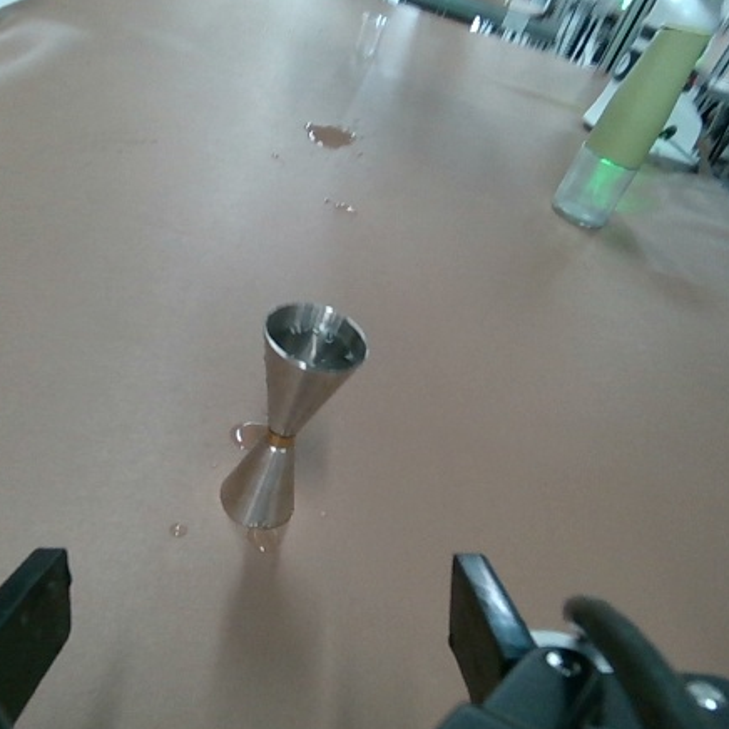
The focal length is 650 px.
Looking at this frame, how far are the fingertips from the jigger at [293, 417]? 5.6 inches
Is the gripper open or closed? It is open.
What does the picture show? A double-ended metal cup stands on a brown surface with spilled drops of liquid, in front of a robot gripper, with a green and clear container farther back.
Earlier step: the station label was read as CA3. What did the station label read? The station label read CA3.
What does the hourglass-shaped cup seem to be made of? It seems to be made of shiny metal.
